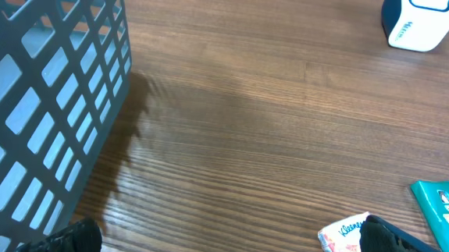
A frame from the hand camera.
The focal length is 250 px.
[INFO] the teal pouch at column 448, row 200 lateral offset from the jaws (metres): 0.242 right
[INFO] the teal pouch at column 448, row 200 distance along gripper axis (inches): 6.0
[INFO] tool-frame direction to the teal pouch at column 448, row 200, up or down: down
